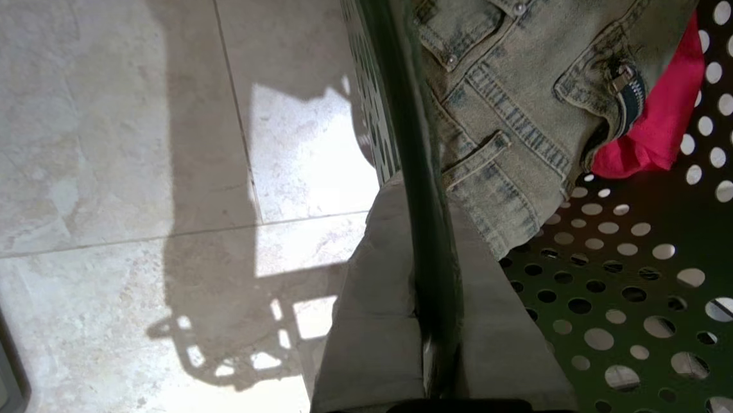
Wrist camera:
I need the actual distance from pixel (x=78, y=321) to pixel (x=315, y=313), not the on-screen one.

roughly 373 mm

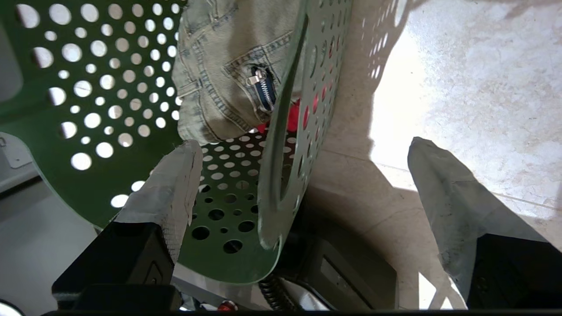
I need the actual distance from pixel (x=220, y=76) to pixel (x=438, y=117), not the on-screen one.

roughly 324 mm

